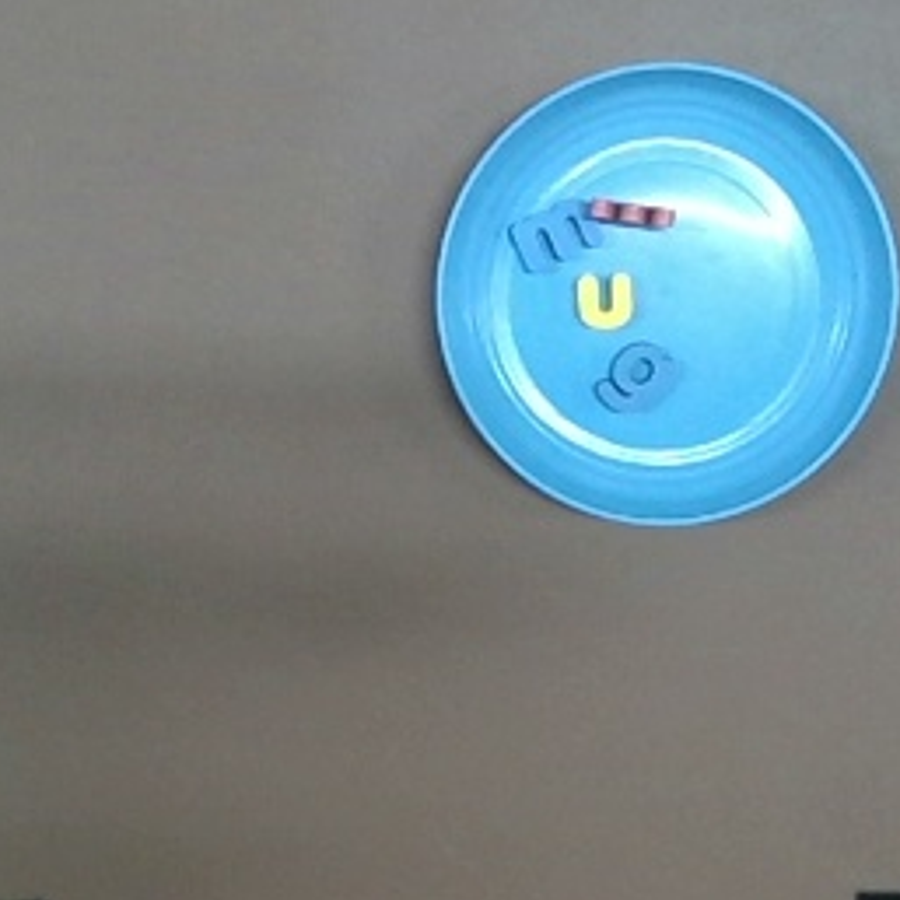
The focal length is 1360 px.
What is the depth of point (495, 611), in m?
0.625
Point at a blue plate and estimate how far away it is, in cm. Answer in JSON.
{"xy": [667, 260], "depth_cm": 59.4}
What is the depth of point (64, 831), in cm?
64.3
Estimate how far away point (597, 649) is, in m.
0.627
